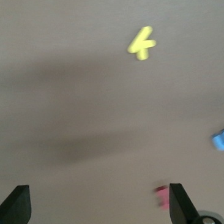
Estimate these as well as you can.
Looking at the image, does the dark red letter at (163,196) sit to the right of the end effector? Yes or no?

Yes

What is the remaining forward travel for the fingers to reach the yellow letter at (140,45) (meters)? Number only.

0.115

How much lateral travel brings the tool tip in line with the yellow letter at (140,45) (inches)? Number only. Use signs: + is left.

-1.6

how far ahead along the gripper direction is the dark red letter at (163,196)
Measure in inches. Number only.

5.7

